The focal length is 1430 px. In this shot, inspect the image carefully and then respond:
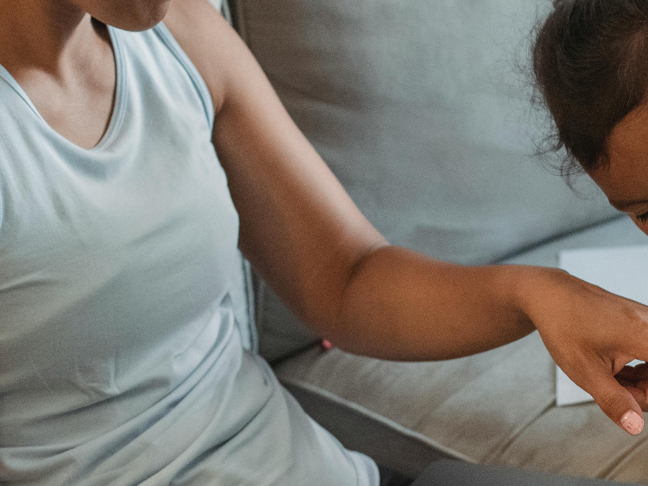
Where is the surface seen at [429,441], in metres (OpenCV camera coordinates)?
(0.11, 0.20, 1.45)

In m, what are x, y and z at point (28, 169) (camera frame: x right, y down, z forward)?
(-0.21, -0.05, 1.05)

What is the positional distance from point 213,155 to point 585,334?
1.17ft

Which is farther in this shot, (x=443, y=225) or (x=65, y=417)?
(x=443, y=225)

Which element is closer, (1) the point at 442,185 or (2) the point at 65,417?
(2) the point at 65,417

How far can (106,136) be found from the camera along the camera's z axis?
1130 millimetres

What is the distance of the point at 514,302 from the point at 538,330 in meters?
0.03

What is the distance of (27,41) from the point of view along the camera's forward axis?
43.3 inches

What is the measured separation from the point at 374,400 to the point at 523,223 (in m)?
0.31

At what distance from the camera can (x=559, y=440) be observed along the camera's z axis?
1.38m

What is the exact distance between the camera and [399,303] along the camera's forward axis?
1278mm

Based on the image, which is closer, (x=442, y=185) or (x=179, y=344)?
(x=179, y=344)

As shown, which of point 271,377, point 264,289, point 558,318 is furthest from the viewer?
point 264,289

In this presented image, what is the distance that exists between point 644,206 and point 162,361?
41 centimetres

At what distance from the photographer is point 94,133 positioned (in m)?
1.13

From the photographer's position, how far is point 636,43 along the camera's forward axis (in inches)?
43.7

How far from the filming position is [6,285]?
1052 millimetres

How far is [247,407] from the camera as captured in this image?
4.00 feet

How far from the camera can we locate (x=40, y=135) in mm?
1066

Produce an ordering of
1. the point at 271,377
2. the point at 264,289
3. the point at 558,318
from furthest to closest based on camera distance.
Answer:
1. the point at 264,289
2. the point at 271,377
3. the point at 558,318

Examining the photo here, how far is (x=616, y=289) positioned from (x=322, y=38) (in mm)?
430

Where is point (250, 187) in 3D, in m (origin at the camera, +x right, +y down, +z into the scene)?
(-0.07, -0.05, 1.32)

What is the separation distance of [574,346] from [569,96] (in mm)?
206
